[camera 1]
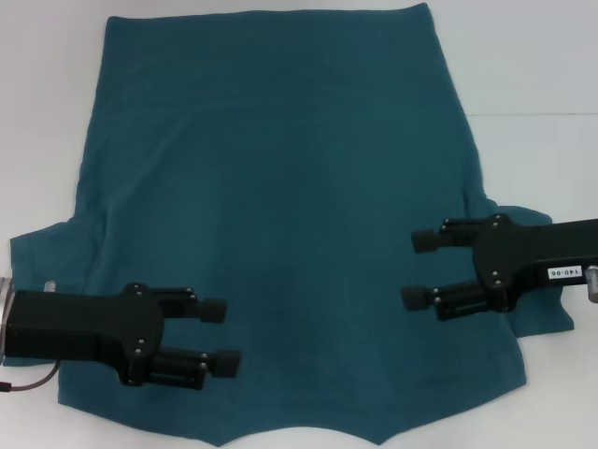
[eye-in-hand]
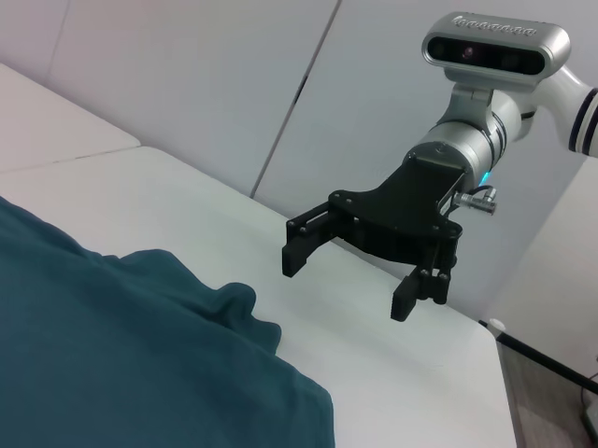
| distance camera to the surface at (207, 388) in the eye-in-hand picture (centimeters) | 41.0 |
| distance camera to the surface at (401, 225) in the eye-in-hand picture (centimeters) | 36.7 |
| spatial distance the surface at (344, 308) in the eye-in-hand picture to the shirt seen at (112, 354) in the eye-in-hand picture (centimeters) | 31.6 |
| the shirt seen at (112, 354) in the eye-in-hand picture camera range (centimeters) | 40.5 |
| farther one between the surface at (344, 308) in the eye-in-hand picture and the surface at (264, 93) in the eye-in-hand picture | surface at (264, 93) in the eye-in-hand picture |
